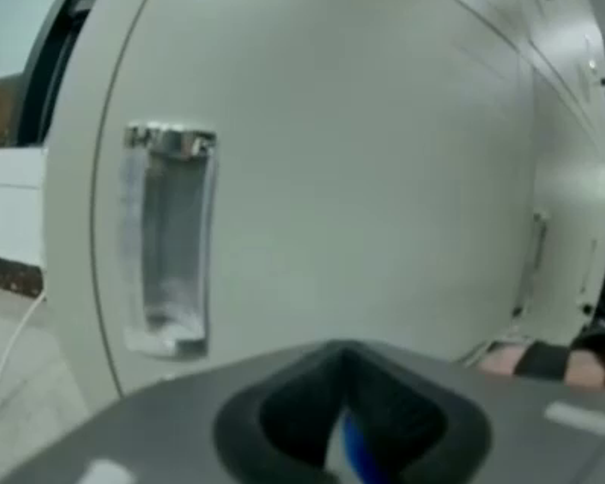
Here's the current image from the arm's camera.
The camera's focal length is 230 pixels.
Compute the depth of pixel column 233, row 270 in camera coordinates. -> Approximately 4.1 in
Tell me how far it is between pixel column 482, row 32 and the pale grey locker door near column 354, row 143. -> Approximately 6.1 in
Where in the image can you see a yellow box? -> Not found
